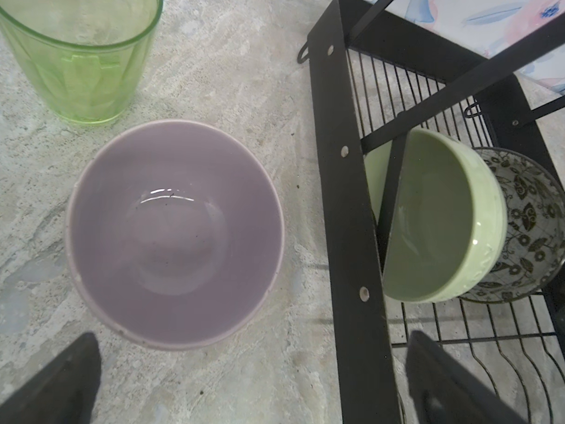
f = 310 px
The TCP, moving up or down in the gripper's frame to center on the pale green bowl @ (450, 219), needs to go 2.4 cm down.
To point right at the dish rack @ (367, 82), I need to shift 14.0 cm to the right and 0.9 cm up.
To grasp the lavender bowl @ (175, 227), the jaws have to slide left.
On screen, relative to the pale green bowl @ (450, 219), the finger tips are lower.
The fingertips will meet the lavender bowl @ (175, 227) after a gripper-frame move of 5.2 cm to the left, 4.2 cm down and 11.6 cm forward.
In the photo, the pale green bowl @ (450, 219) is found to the right of the gripper.
